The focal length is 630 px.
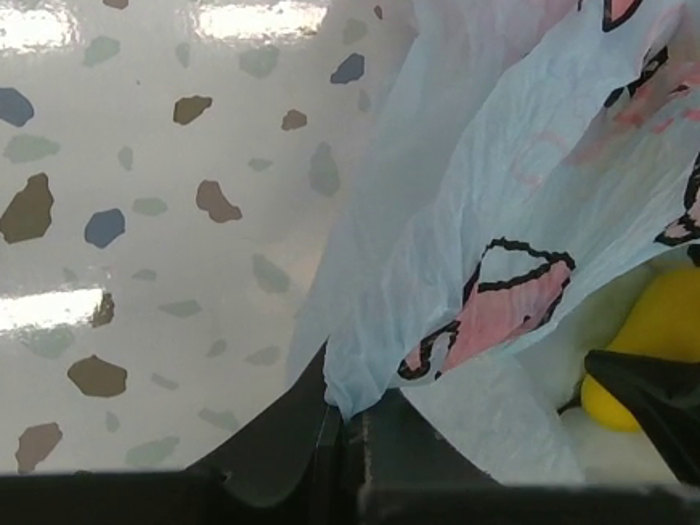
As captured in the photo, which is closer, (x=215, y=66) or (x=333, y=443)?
(x=333, y=443)

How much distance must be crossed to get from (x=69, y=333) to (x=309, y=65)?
13.4 cm

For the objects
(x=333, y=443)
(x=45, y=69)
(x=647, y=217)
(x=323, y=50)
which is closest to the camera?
(x=333, y=443)

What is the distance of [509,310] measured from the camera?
11.6 centimetres

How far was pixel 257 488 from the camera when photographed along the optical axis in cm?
6.7

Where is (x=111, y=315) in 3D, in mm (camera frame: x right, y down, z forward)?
(-89, 20, 240)

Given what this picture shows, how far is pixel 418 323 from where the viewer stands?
0.105 m

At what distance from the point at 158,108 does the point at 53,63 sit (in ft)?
0.119

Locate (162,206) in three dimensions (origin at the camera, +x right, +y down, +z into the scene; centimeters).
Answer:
(-6.9, -2.1, 23.6)

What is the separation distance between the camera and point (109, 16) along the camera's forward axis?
0.718 ft

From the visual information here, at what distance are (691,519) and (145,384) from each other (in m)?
0.240

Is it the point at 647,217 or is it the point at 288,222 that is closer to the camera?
the point at 647,217

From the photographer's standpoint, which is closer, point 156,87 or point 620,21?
point 620,21

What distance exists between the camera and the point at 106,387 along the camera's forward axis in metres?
0.245

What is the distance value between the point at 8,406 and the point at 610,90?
0.751 feet

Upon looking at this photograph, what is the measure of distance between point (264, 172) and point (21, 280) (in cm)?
9.4

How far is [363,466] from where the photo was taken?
0.075 meters

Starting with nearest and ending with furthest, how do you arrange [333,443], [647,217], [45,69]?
[333,443] → [647,217] → [45,69]

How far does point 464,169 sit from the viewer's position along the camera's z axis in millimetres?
120

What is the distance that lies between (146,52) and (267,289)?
0.098m

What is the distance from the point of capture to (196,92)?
231 mm

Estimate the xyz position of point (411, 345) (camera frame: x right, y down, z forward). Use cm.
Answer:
(1.0, 1.4, 10.3)

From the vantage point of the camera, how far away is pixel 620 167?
0.127 metres
